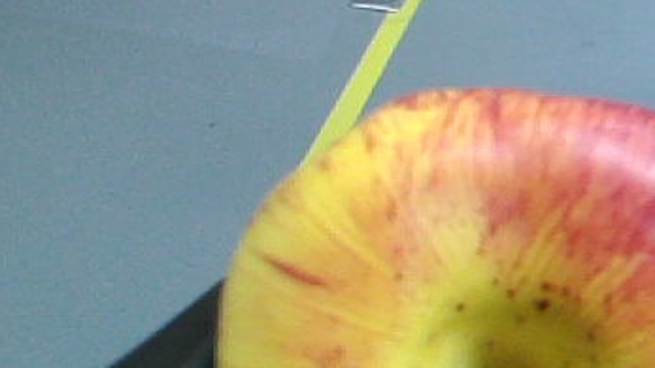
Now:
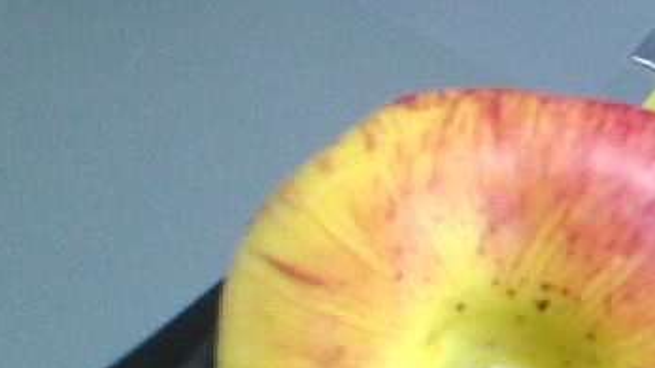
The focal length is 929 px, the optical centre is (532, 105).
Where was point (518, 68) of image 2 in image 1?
[247, 40]
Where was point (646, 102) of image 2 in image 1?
[374, 38]
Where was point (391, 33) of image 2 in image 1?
[110, 40]
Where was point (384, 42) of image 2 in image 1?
[105, 50]
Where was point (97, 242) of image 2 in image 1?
out of view
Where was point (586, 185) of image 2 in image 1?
moved
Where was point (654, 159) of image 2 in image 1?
moved
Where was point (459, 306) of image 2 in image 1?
moved
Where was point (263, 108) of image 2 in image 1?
out of view
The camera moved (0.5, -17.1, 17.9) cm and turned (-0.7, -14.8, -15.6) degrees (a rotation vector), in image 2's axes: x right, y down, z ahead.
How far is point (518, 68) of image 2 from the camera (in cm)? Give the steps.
In image 1: (247, 40)
Lens distortion: small
Without the rotation = (247, 40) rotated by (0.7, 14.8, 15.6) degrees = (520, -8)
Shift in y = -8 − 68 = -76 px
Pixels from centre = -8 − 105 = -113 px
Depth = (focal length × move down − pixels from centre × move ahead) / shift = (929 × (-17.1) − (-113) × 17.9) / (-76) = (-15885.9 − (-2022.7)) / (-76) = -13863.2 / (-76) = 182.4 cm
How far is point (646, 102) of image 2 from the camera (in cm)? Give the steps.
In image 1: (374, 38)
Lens distortion: small
Without the rotation = (374, 38) rotated by (0.7, 14.8, 15.6) degrees = (638, 20)
Shift in y = 20 − 102 = -82 px
Pixels from centre = 20 − 105 = -85 px
Depth = (focal length × move down − pixels from centre × move ahead) / shift = (929 × (-17.1) − (-85) × 17.9) / (-82) = (-15885.9 − (-1521.5)) / (-82) = -14364.4 / (-82) = 175.2 cm
